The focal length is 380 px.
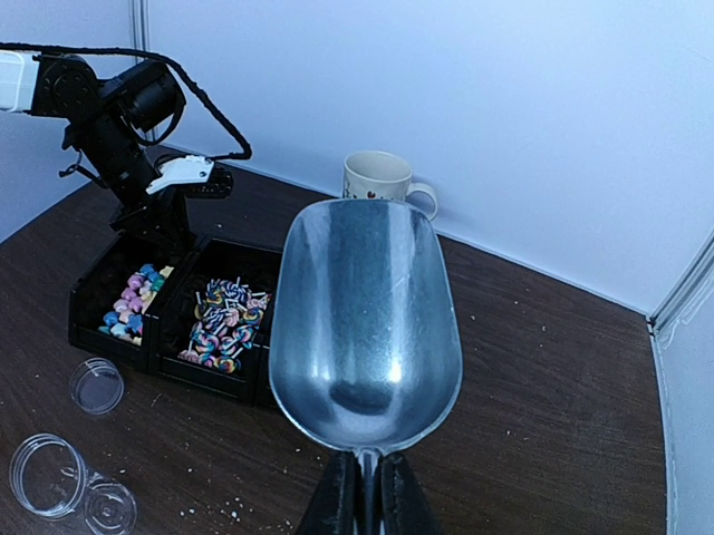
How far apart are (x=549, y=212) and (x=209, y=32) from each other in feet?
2.309

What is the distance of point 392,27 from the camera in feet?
1.603

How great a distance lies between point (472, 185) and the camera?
590mm

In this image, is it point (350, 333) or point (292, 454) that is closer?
point (350, 333)

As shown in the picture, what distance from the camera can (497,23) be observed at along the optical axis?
0.430m

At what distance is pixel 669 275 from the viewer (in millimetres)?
514

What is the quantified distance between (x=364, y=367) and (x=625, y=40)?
547 millimetres

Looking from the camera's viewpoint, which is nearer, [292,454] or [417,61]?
[292,454]

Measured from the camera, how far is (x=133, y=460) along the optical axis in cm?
29.2

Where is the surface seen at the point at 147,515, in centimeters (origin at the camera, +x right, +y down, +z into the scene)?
(-19.8, 23.1, 25.6)

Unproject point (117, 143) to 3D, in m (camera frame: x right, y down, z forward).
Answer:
(-0.254, -0.126, 0.321)

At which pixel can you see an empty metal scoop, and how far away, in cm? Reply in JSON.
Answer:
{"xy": [368, 301], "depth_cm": 13.7}

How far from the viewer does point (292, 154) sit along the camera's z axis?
0.692 m

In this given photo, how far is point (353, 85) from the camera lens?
569 mm

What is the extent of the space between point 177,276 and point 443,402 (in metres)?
0.367

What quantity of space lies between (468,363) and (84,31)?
3.001ft

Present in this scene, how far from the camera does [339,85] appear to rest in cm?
57.8

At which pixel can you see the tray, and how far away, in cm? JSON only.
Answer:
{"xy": [123, 346], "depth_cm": 34.6}

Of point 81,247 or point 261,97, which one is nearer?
point 81,247
